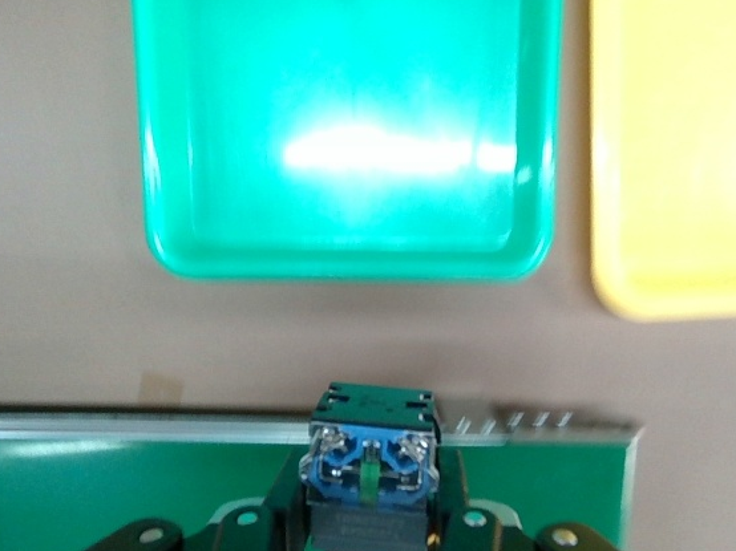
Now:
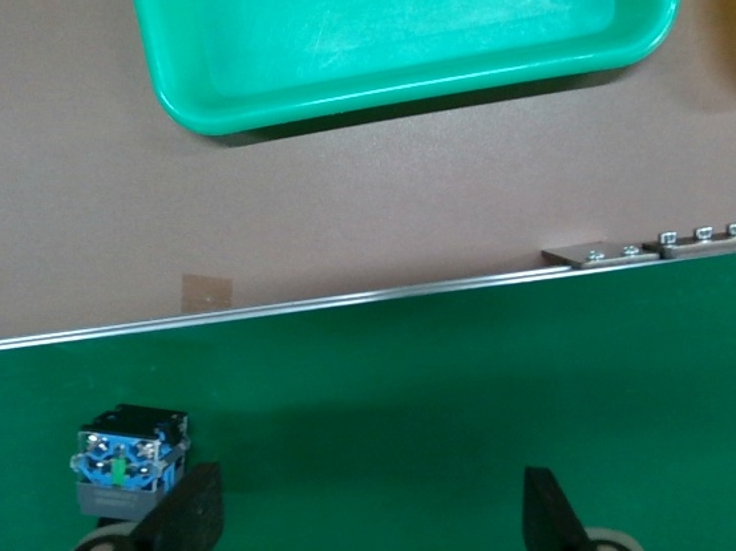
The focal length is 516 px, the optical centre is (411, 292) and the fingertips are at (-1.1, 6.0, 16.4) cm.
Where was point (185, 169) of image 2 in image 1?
[159, 293]
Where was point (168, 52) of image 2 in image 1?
[162, 209]
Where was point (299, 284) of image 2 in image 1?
[238, 394]
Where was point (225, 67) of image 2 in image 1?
[205, 218]
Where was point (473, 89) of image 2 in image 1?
[405, 276]
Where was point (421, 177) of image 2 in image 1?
[348, 330]
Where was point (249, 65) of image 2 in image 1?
[225, 222]
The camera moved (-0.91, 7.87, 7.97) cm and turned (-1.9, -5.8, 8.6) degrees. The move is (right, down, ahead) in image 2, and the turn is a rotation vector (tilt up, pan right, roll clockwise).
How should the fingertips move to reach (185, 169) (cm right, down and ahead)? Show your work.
Same point in image 1: (159, 293)
Lens distortion: small
Without the rotation = (159, 293) rotated by (1.9, 5.8, -8.6) degrees = (222, 309)
Parallax in y = 309 - 169 = 140 px
Pixels from centre = 309 - 292 = 17 px
Depth = (focal length * move down - pixels from centre * move ahead) / parallax = (516 * 7.87 - 17 * 7.97) / 140 = (4060.92 - 135.49) / 140 = 3925.43 / 140 = 28.0 cm
Right of the camera ≈ -12.4 cm
Down from the camera ≈ -6.8 cm
From the fingertips = (right, down, depth) - fingertips = (-12.4, -6.8, 28.0) - (-1.1, 6.0, 16.4) = (-11.3, -12.8, 11.6) cm
Between the fingers? no
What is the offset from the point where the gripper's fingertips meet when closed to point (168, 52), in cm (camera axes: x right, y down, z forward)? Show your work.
Same point in image 1: (162, 209)
Lens distortion: small
Without the rotation = (162, 209) rotated by (1.9, 5.8, -8.6) degrees = (212, 228)
Parallax in y = 228 - 52 = 176 px
Pixels from centre = 228 - 292 = -64 px
Depth = (focal length * move down - pixels from centre * move ahead) / parallax = (516 * 7.87 - (-64) * 7.97) / 176 = (4060.92 - (-510.08)) / 176 = 4571 / 176 = 26.0 cm
Right of the camera ≈ -12.4 cm
Down from the camera ≈ -12.3 cm
From the fingertips = (right, down, depth) - fingertips = (-12.4, -12.3, 26.0) - (-1.1, 6.0, 16.4) = (-11.3, -18.3, 9.6) cm
Between the fingers? no
